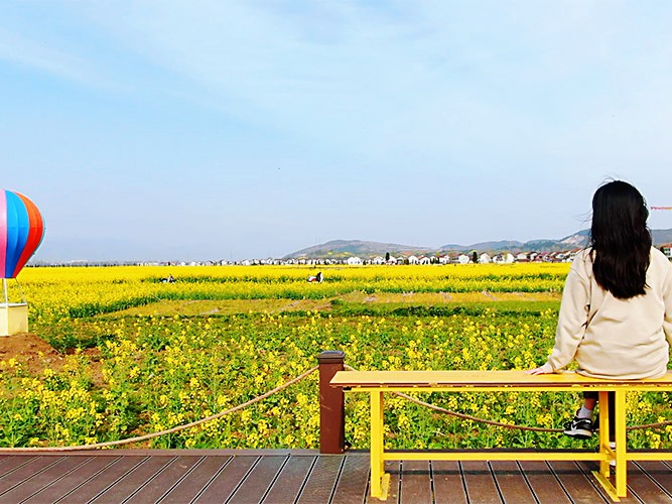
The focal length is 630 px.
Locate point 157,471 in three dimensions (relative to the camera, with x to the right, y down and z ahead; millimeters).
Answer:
(-1276, 1570, 4567)

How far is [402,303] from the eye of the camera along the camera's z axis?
19.9 m

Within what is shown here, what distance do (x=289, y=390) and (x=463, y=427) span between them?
86.7 inches

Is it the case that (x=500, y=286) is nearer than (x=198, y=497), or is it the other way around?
(x=198, y=497)

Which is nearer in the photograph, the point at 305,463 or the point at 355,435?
the point at 305,463

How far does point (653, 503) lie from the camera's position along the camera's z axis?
376cm

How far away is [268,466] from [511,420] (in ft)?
9.02

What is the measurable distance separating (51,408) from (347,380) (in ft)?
12.7

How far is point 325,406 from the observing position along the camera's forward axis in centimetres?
481

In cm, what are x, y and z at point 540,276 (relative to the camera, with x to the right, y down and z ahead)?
(1023, 124, 3132)

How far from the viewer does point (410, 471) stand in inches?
174

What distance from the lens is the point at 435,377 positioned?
13.4ft

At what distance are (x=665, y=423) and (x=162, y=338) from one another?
32.1 feet

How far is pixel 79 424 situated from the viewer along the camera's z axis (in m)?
6.47

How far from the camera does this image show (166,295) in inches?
956

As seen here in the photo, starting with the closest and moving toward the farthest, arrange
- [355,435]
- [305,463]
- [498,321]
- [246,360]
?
[305,463], [355,435], [246,360], [498,321]

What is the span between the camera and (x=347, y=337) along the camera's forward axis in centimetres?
1222

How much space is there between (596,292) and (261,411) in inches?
174

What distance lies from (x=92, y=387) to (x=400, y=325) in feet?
24.1

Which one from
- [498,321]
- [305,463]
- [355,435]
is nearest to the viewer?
[305,463]

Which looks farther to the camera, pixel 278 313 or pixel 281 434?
pixel 278 313

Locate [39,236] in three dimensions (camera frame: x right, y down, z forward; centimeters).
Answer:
(-586, -31, 1270)

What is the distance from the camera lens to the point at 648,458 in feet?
13.4
